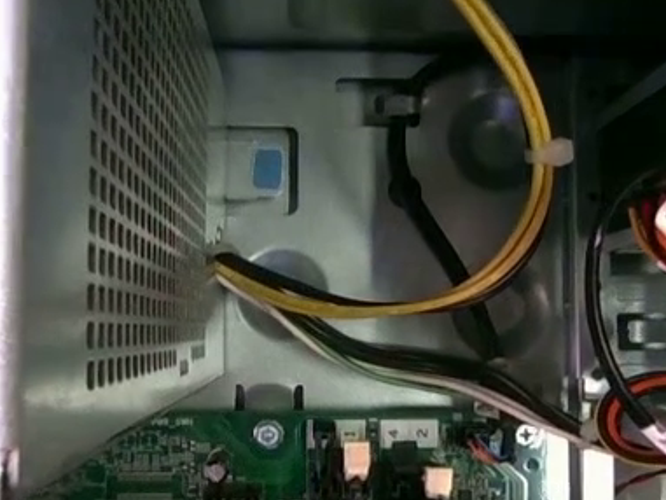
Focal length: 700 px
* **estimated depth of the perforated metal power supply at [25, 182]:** 5.6 cm
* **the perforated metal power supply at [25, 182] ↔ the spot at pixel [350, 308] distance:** 11.6 cm
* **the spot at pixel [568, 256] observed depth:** 21.2 cm
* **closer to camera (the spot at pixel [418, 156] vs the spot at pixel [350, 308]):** The spot at pixel [350, 308]
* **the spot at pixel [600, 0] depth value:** 18.0 cm
